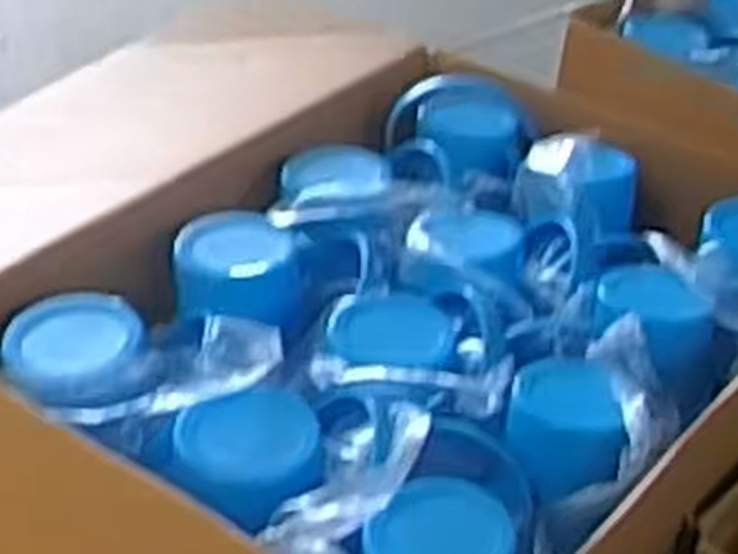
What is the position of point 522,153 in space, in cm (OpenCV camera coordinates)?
(15.5, -12.2, 132.8)

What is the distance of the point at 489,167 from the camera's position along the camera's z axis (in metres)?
1.33

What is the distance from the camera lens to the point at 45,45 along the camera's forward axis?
241.0 cm

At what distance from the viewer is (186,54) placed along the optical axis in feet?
4.83

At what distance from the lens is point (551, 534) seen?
0.95 metres

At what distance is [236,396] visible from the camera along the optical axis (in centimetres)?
96.1

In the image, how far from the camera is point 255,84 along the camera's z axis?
1.41m

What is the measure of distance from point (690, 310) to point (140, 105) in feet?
2.04

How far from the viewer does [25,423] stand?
944 mm

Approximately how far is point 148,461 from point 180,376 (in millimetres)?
66

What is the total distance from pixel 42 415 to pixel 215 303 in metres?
0.21

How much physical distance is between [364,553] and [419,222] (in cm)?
38.2

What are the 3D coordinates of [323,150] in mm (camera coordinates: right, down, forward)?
(-41, -120, 1314)

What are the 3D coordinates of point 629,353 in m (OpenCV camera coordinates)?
(0.212, 0.062, 1.056)

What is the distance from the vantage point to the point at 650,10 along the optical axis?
1.64 meters

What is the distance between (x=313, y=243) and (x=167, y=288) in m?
0.13

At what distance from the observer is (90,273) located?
1099mm
